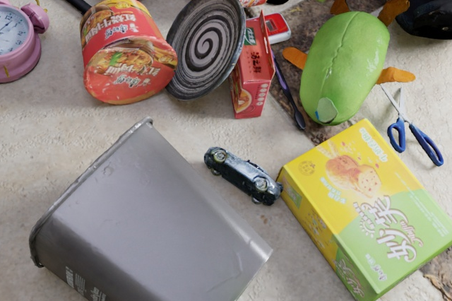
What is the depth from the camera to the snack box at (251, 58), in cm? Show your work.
Opposite edges: (264, 16), (235, 118)
Real size across the line of sight ~ 15.8 cm
Apparent size = sqrt((264 - 235)**2 + (118 - 16)**2) = 106 px
Focal length ~ 650 px
Distance from the camera = focal length * real size / apparent size = 650 * 15.8 / 106 = 96.9 cm
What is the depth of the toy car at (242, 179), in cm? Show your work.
Opposite edges: (207, 150), (277, 198)
Real size across the line of sight ~ 12.0 cm
Apparent size = sqrt((277 - 207)**2 + (198 - 150)**2) = 85 px
Distance from the camera = focal length * real size / apparent size = 650 * 12.0 / 85 = 91.8 cm
